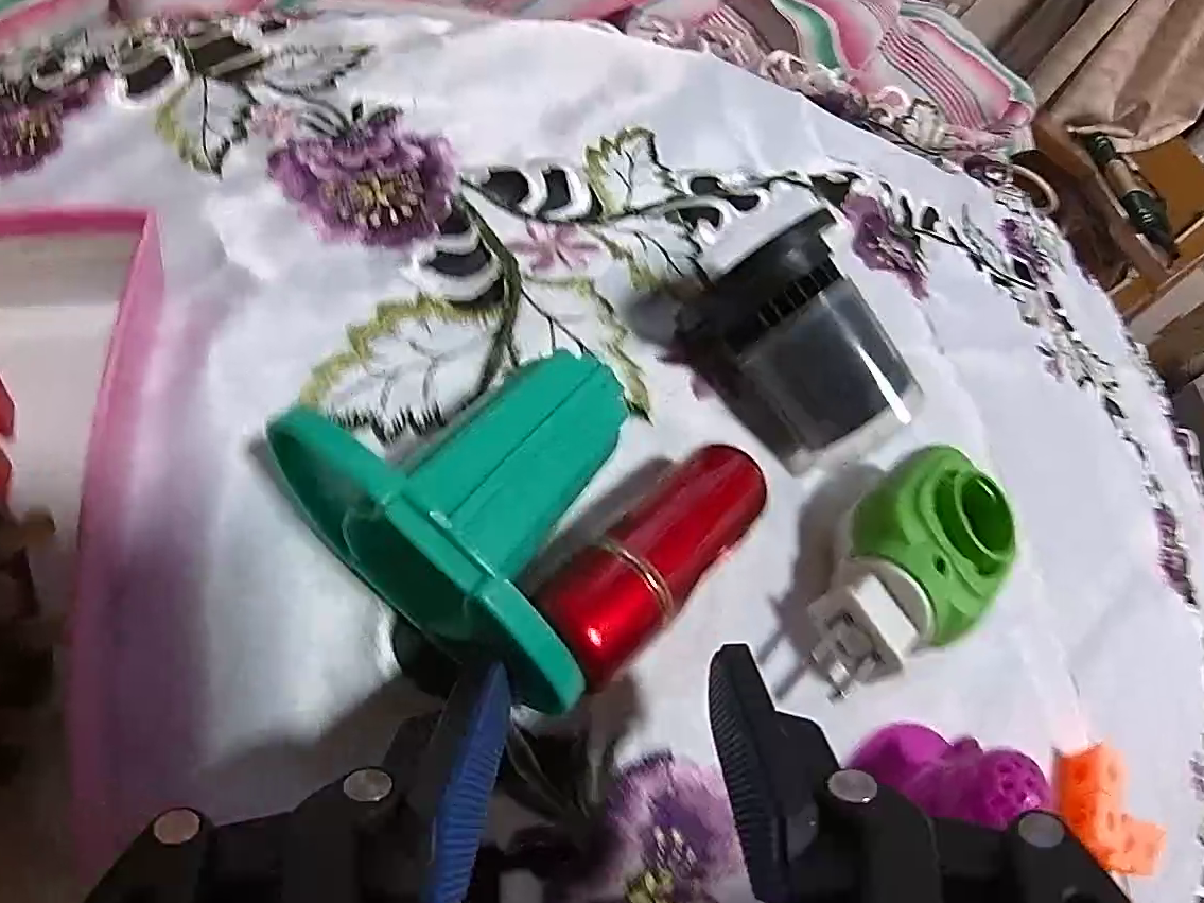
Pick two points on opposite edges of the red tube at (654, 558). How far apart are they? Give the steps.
Actual size ≈ 2.2 cm
Endpoints: (617, 521), (690, 594)
Size in the image = sqrt((690 - 617)^2 + (594 - 521)^2) = 103 px
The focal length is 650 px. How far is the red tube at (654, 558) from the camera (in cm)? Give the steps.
Distance from the camera = focal length * actual size / size in the image = 650 * 2.2 / 103 = 13.9 cm
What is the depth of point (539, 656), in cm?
10.8
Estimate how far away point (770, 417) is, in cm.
19.7
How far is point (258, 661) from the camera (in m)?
0.11
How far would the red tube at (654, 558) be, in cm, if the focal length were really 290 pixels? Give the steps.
Distance from the camera = focal length * actual size / size in the image = 290 * 2.2 / 103 = 6.2 cm
